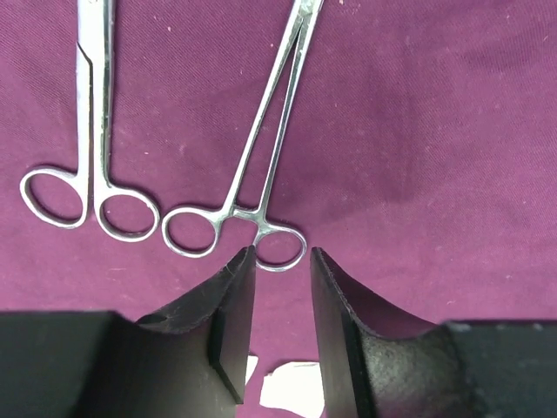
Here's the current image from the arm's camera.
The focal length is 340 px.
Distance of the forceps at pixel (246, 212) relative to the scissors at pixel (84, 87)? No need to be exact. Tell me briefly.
The distance is about 8 cm.
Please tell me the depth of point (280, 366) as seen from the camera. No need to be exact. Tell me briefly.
I'd say 24 cm.
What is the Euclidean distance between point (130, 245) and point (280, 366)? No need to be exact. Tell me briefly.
roughly 14 cm
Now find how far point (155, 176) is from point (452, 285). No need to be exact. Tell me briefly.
They're about 16 cm apart.
